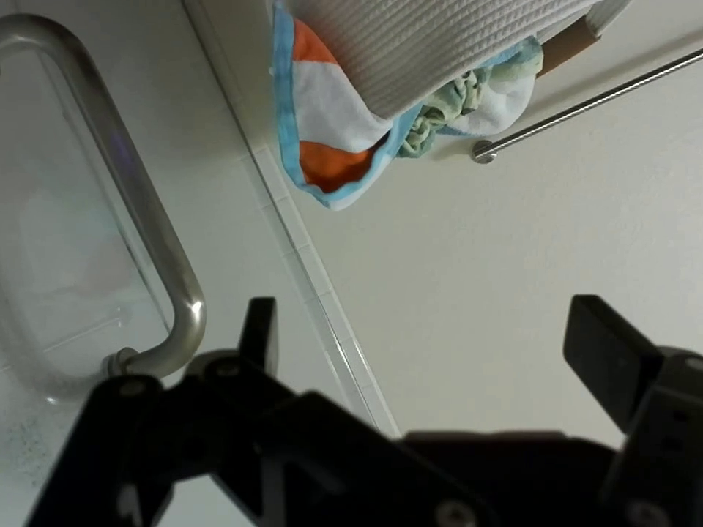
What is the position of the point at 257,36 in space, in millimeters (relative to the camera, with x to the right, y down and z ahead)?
(-189, -456, 1068)

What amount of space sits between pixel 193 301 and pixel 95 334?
88mm

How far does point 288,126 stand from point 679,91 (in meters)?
0.879

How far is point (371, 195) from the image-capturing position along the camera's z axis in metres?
1.133

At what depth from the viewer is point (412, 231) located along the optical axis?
1144 millimetres

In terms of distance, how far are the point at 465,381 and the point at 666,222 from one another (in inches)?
20.62

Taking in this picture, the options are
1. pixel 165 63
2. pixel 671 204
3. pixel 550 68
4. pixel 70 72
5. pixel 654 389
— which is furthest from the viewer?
pixel 671 204

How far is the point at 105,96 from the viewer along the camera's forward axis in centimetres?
29.2

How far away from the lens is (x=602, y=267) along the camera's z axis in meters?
1.145

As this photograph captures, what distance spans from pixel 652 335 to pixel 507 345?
0.981 ft

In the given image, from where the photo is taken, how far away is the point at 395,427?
1.201 metres

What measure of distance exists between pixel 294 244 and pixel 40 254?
2.665 feet

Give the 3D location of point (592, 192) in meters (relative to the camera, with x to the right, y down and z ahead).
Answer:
(0.489, -0.146, 1.122)

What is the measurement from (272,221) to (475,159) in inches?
17.31

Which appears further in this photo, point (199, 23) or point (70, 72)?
point (199, 23)

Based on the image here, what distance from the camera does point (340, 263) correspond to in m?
1.156

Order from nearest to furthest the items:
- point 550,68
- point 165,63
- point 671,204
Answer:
point 550,68 < point 165,63 < point 671,204

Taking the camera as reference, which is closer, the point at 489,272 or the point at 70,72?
the point at 70,72

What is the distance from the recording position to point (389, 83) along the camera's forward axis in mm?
558

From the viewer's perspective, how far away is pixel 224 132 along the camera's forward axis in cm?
107.0

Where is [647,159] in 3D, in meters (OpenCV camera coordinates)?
(0.592, -0.208, 1.108)

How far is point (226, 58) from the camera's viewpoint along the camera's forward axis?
1.086 metres

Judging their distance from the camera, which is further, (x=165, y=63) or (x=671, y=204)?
(x=671, y=204)
